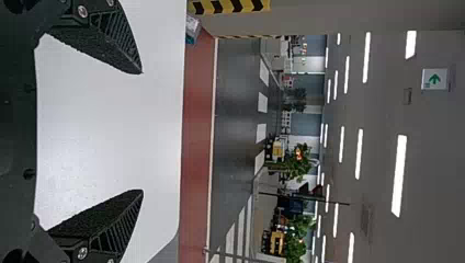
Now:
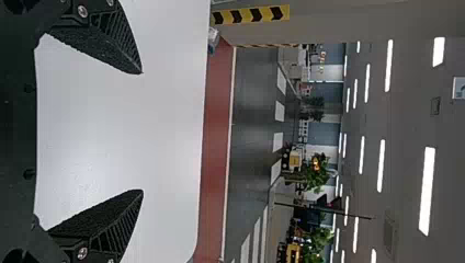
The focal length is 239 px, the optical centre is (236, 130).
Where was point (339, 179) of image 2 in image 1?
[320, 168]
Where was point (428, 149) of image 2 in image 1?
[400, 137]
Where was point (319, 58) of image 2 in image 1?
[301, 50]
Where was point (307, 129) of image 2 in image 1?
[290, 120]
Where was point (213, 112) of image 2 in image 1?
[195, 103]
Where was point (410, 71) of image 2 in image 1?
[386, 63]
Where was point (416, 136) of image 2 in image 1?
[389, 124]
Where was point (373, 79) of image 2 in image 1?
[352, 70]
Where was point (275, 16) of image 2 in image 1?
[256, 8]
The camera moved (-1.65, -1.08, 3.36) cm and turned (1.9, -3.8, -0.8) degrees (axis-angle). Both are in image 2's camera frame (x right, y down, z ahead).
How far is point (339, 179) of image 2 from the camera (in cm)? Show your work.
Same point in image 1: (320, 168)
Lens distortion: small
With the camera's turn undone = (320, 168) rotated by (-1.9, 3.8, 0.8) degrees = (338, 179)
Parallax in x = 338 − 339 = -1 px, too small to triangulate
Estimated depth ≈ 1176.4 cm
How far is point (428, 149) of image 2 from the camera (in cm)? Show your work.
Same point in image 1: (400, 137)
Lens distortion: small
With the camera's turn undone = (400, 137) rotated by (-1.9, 3.8, 0.8) degrees = (425, 148)
Parallax in x = 425 − 428 = -3 px, too small to triangulate
Estimated depth ≈ 350.3 cm
